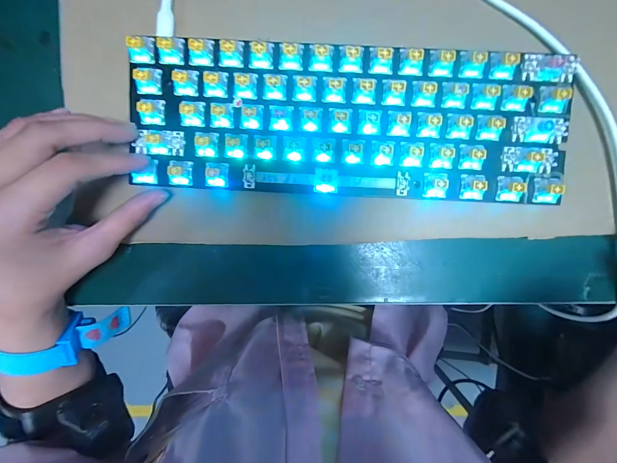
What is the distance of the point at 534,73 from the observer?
0.17 metres

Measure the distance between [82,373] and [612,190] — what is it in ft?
1.33

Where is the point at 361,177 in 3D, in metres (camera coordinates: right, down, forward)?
(0.035, -0.036, 0.181)

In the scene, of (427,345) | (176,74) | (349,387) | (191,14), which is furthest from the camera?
(427,345)

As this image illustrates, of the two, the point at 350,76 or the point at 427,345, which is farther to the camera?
the point at 427,345

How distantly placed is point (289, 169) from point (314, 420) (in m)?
0.18

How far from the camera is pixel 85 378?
21.7 centimetres

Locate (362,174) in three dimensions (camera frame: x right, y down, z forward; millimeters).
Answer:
(36, -37, 181)

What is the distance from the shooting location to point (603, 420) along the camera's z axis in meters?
0.20

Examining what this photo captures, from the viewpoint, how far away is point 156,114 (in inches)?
6.97

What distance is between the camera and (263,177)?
181 millimetres

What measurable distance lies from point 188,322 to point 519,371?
21.78 inches

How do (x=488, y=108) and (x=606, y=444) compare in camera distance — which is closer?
(x=488, y=108)

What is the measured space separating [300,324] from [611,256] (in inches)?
9.71

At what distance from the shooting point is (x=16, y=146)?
13.2 cm

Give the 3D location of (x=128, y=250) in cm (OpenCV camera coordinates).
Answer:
(-13.0, 1.3, 19.9)

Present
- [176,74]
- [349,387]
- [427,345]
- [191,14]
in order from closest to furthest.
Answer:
[176,74] → [191,14] → [349,387] → [427,345]

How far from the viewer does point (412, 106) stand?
0.583ft

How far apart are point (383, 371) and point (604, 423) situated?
0.15 m

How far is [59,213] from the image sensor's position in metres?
0.20

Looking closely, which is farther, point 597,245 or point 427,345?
point 427,345

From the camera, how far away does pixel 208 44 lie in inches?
6.81

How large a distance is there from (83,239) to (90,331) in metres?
0.09
